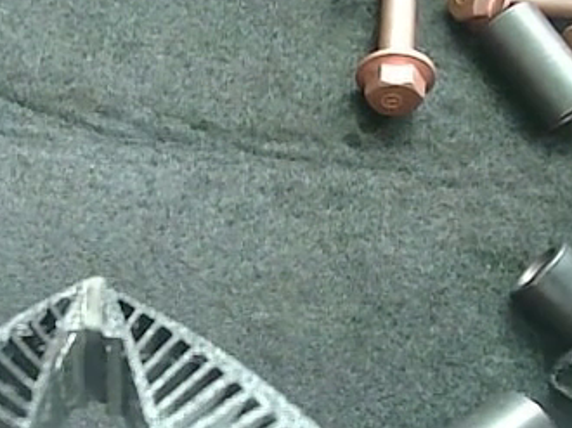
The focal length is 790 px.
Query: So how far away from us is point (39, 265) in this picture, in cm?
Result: ~17.6cm.
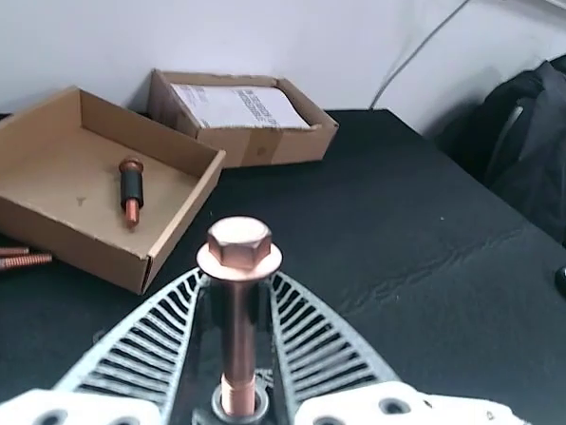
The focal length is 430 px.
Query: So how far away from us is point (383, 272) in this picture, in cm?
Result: ~44.5cm.
